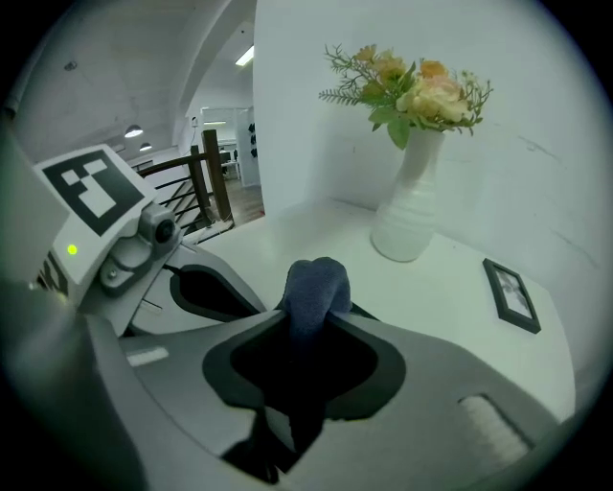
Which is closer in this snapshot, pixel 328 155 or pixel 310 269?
pixel 310 269

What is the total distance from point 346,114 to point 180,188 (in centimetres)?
327.5

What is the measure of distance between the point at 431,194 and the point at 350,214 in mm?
229

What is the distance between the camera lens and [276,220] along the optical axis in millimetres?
355

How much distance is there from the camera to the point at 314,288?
0.327 feet

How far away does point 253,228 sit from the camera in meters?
0.319

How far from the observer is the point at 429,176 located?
0.490 ft

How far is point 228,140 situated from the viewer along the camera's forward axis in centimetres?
356.2

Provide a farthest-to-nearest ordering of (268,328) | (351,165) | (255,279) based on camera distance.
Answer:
(351,165) > (255,279) > (268,328)

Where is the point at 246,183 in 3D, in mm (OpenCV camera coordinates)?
(-1953, -1878, 4349)

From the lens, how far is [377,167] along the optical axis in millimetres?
344

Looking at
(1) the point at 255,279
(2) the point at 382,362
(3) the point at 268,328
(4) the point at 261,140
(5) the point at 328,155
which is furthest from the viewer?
(4) the point at 261,140

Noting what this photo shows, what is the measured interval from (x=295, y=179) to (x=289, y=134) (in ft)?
0.602

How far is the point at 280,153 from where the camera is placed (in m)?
0.573

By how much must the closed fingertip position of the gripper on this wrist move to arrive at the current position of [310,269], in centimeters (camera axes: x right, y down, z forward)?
(1.0, -3.1, 0.5)

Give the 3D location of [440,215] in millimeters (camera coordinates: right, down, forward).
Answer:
(330, -64, 280)

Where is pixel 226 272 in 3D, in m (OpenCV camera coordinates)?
(-0.072, 0.029, 0.120)

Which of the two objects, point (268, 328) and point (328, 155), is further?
point (328, 155)

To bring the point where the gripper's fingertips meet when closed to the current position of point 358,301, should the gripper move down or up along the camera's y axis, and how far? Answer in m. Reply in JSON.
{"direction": "down", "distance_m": 0.021}

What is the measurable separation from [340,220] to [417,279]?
8.46 inches

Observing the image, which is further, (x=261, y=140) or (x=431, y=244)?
(x=261, y=140)

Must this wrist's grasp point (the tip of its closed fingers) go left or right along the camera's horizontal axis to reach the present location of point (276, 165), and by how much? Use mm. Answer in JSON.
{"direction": "left", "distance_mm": 133}

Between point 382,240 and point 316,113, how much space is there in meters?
0.455

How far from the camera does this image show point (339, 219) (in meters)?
0.354

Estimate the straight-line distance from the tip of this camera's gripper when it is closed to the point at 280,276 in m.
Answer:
0.099

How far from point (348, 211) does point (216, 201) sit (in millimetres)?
1891

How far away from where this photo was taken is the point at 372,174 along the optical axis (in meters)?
0.363
